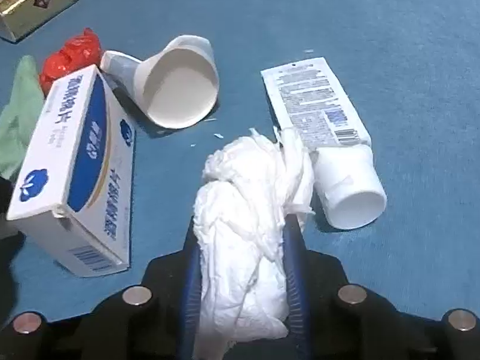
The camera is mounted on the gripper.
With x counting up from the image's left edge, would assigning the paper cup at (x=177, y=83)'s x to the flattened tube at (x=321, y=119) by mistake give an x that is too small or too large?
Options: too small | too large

too small

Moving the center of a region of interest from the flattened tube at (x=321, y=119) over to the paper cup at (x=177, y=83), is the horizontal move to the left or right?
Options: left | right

left

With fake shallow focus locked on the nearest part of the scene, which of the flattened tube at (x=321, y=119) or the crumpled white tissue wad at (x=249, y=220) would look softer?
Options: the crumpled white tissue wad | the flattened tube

the flattened tube

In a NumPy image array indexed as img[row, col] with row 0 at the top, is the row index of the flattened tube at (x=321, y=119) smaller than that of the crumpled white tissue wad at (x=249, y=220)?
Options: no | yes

yes

